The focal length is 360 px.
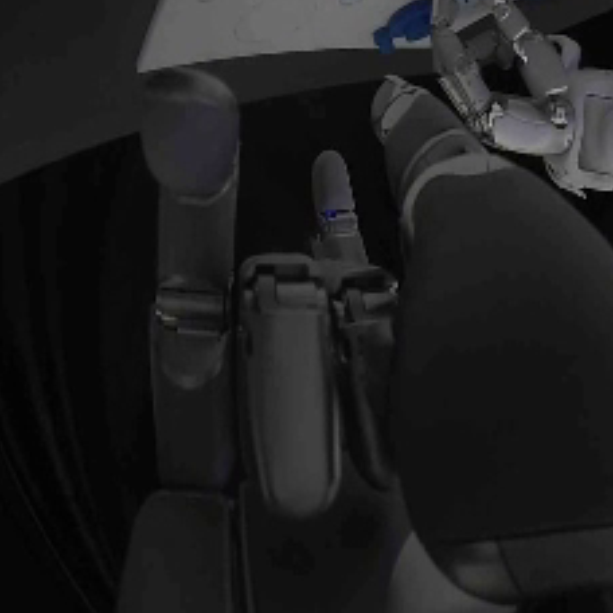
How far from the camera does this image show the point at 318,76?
0.41 meters

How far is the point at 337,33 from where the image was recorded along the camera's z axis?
0.29 metres

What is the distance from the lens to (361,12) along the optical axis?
0.26 metres

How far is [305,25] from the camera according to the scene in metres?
0.25

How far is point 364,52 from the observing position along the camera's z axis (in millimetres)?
374

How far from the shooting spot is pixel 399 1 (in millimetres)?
252

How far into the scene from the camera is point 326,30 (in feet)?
0.91

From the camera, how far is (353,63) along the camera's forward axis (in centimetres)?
40.1

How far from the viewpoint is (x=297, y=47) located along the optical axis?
290mm
